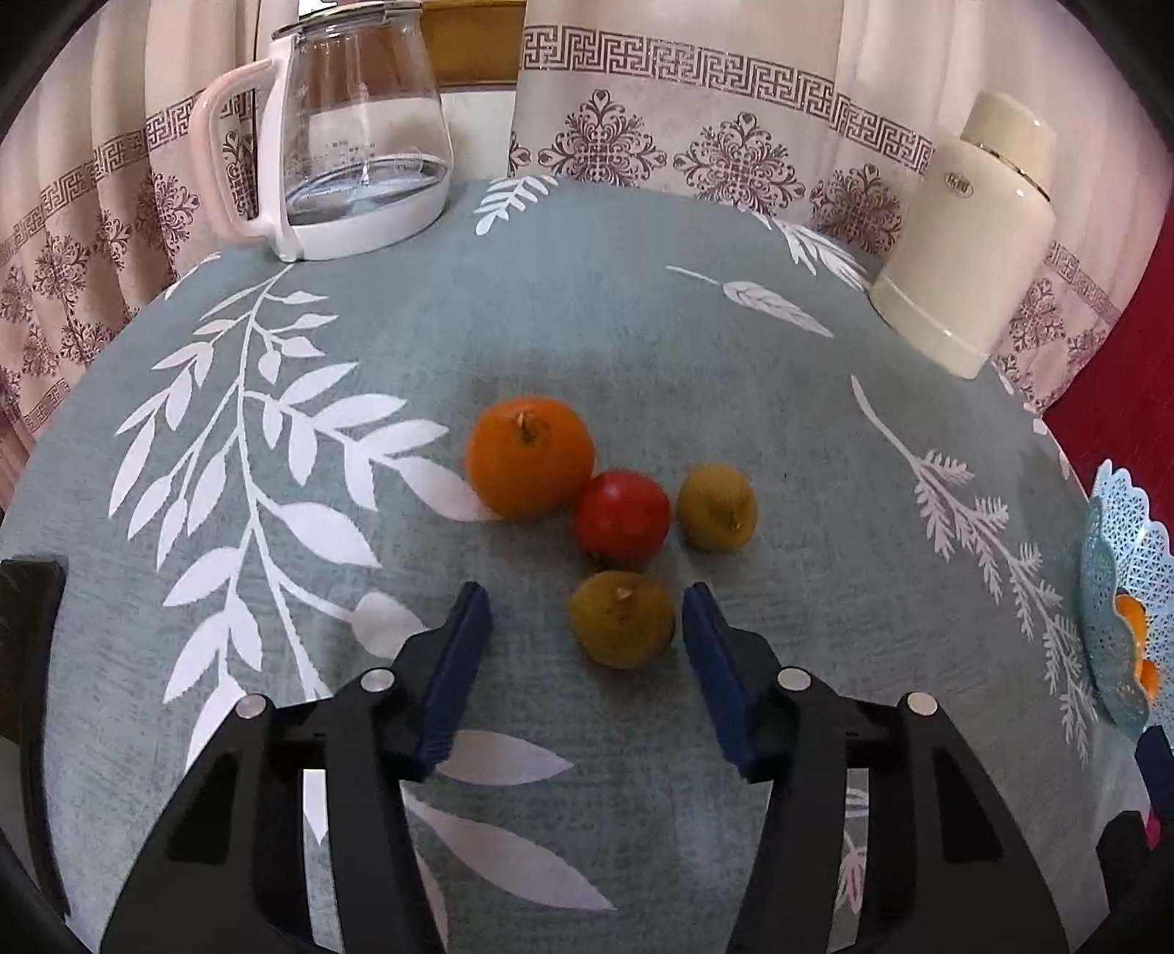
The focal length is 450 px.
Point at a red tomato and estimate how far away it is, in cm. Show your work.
Position in the image: (621, 511)
Edge pixels: (577, 502), (667, 532)
Apparent span = √((667 − 577)² + (532 − 502)²) = 95 px
True span ≈ 2.7 cm
Distance = focal length × true span / apparent span = 450 × 2.7 / 95 = 12.8 cm
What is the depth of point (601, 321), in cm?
21.3
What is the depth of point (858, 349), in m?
0.239
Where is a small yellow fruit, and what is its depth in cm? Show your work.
Position in the image: (621, 614)
Edge pixels: (582, 644), (664, 589)
Apparent span = √((664 − 582)² + (644 − 589)²) = 99 px
True span ≈ 2.5 cm
Distance = focal length × true span / apparent span = 450 × 2.5 / 99 = 11.4 cm
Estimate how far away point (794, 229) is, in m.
0.359
